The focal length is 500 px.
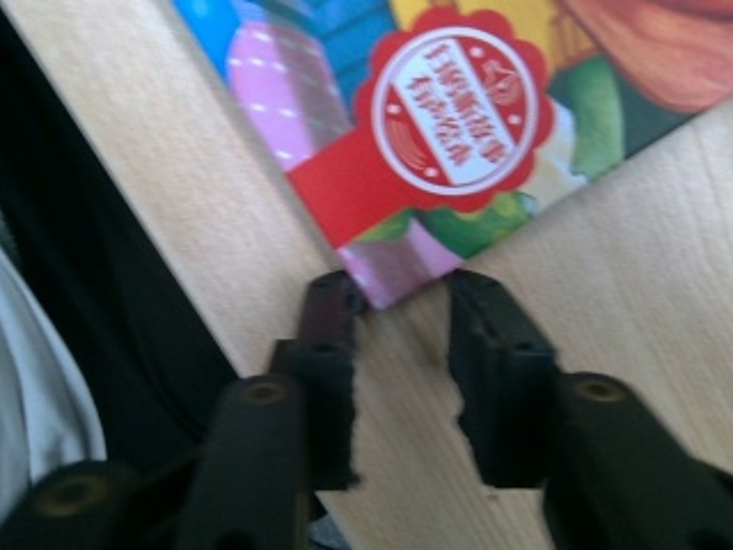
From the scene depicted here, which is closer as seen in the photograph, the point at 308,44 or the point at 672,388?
the point at 308,44

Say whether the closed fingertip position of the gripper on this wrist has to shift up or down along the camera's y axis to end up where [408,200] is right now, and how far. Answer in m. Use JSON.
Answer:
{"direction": "up", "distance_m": 0.024}

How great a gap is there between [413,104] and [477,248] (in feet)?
0.119

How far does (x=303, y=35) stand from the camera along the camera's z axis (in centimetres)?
10.8

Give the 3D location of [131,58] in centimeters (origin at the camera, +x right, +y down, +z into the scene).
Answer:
(-5.4, -5.0, 11.3)

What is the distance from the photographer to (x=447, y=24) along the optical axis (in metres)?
0.108

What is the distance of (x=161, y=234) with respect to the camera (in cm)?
12.2

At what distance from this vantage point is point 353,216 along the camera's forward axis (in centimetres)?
11.6

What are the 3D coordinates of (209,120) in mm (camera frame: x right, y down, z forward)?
(-37, -36, 116)

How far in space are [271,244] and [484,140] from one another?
5.6cm

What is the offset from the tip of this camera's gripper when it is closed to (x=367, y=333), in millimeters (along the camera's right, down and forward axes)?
(-7, 8, 12)

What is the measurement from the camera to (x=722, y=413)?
0.426 ft

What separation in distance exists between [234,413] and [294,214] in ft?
0.209

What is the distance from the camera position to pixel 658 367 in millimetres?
127

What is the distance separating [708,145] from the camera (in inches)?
4.61

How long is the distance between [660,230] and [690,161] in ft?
0.056

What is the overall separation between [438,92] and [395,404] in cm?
7.7

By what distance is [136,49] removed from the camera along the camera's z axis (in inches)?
4.43

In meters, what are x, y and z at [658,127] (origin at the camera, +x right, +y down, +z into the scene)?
(0.066, -0.033, 0.112)

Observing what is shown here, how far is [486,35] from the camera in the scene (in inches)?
4.28

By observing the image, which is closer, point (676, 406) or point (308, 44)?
point (308, 44)

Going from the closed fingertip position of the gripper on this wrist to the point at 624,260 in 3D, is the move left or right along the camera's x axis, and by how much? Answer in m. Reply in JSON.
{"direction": "right", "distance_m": 0.055}

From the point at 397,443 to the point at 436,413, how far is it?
0.013 metres

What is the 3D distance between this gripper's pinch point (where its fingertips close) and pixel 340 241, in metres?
0.020
